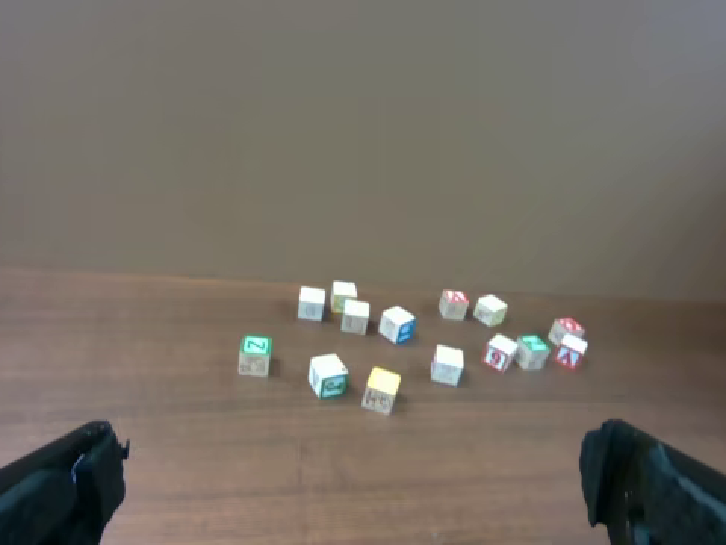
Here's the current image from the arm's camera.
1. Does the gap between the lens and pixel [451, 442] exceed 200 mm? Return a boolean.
True
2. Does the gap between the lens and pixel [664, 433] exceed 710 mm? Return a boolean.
False
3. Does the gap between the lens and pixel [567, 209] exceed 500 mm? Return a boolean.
True
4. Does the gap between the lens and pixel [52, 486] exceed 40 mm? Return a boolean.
True
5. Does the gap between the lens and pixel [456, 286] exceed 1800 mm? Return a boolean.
False
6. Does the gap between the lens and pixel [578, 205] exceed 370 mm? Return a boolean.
True
